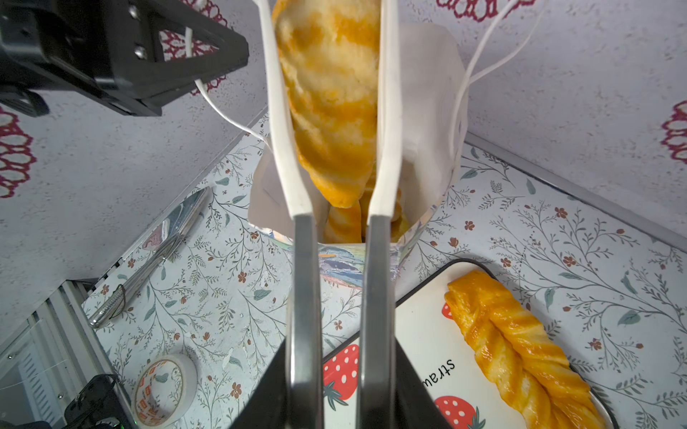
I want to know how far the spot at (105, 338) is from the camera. 0.443m
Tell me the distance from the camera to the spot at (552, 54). 0.335m
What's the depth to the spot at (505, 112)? 0.434m
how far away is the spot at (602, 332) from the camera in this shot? 0.334m
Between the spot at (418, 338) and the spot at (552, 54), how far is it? 0.422m
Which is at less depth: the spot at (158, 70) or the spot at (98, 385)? the spot at (158, 70)
